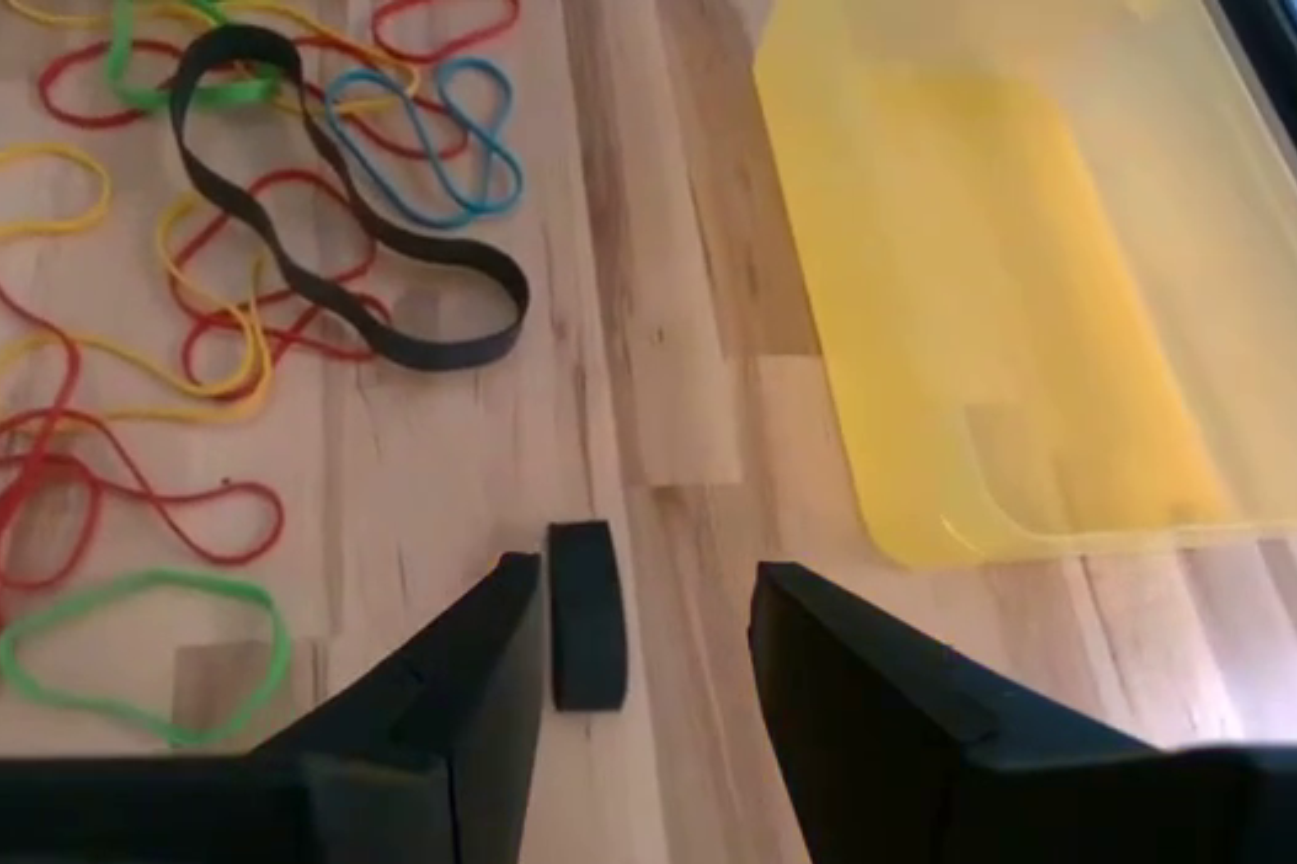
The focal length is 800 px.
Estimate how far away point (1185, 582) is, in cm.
29.8
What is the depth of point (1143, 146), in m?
0.356
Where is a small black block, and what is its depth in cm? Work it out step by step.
Pixel: (586, 614)
Edge pixels: (583, 523), (592, 712)
Size in pixels = √((592 − 583)² + (712 − 523)²) = 189 px
Physical size ≈ 5.4 cm
Depth = focal length × physical size ÷ size in pixels = 800 × 5.4 ÷ 189 = 22.9 cm
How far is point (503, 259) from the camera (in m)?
0.270
